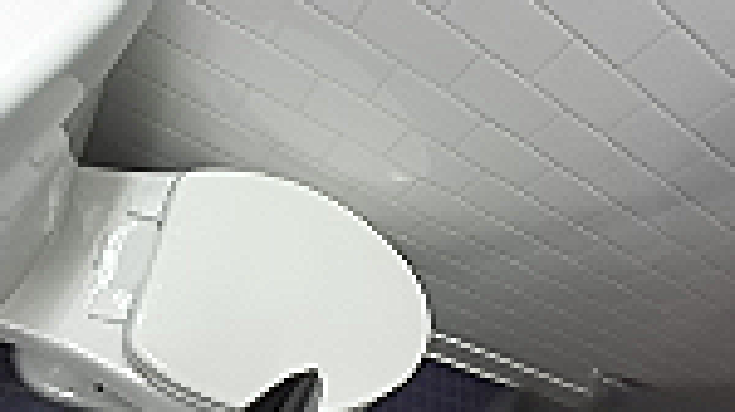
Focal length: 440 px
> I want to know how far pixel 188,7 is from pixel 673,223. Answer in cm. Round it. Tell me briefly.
81 cm
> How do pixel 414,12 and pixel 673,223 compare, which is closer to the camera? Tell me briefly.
Should be pixel 414,12.
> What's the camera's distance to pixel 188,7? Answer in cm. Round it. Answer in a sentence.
It's about 53 cm away.
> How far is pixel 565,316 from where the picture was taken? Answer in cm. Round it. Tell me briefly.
Maybe 102 cm.
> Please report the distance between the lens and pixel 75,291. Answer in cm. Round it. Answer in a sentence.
That's 53 cm.
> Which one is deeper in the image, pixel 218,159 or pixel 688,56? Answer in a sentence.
It's pixel 218,159.
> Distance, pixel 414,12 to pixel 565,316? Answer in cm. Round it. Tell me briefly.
Roughly 81 cm in a straight line.
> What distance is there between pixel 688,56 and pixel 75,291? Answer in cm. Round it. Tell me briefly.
Around 78 cm, point to point.
